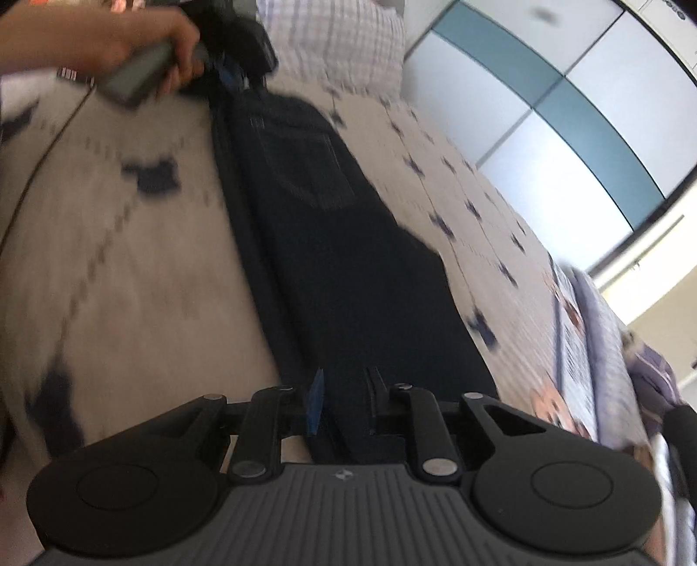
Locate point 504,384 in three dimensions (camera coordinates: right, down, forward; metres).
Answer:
(0.194, 0.108, 0.346)

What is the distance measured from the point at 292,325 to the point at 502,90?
1832mm

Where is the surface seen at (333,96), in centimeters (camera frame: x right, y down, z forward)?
(-2.6, -48.6, 68.6)

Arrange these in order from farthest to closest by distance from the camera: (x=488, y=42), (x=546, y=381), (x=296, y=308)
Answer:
(x=488, y=42)
(x=546, y=381)
(x=296, y=308)

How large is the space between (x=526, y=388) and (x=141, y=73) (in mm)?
536

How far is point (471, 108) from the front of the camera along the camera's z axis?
58.32 inches

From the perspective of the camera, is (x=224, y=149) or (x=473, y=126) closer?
(x=224, y=149)

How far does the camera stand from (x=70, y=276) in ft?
0.466

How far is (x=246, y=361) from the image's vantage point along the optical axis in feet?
0.617

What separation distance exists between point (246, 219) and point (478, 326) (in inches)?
11.92

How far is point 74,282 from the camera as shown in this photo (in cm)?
14.3

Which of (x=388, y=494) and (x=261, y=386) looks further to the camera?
(x=261, y=386)

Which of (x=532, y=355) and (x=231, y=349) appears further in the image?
(x=532, y=355)

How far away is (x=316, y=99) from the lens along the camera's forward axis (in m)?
0.591

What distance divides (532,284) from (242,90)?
0.719m

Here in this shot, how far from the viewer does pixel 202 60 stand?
0.742 ft

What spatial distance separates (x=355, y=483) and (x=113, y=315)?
0.551 ft

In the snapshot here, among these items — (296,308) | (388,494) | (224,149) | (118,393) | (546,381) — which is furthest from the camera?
(546,381)

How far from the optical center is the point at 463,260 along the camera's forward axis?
0.490 meters

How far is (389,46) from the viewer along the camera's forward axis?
0.827 metres

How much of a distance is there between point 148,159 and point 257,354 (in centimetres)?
19.8

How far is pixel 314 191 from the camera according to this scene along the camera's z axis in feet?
1.029

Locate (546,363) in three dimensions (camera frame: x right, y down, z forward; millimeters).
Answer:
(344, 117, 466)
